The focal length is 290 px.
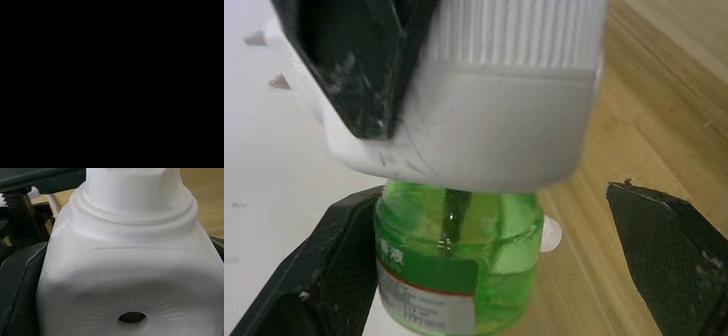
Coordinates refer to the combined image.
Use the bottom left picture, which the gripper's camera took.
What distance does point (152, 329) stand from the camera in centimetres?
8.4

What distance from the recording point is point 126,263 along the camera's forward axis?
6.9 cm

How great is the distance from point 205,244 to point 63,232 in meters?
0.04

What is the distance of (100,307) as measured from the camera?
7.7cm

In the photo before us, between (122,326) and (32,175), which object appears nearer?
(122,326)

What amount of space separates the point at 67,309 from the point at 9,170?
80mm

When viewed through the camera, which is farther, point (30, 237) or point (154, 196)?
point (30, 237)

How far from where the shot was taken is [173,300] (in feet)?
0.25

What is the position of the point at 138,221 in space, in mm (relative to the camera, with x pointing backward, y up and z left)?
(-70, 8, -6)

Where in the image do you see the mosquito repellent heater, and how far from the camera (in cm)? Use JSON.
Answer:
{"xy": [131, 299], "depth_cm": 7.6}

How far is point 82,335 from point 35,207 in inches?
3.58

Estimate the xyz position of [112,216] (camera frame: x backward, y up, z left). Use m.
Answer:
(-0.071, 0.009, 0.000)

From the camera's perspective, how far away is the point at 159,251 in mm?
70

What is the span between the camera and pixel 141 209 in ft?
0.23

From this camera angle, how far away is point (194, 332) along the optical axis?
3.30 inches

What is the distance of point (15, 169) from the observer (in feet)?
0.41

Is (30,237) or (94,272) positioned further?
(30,237)
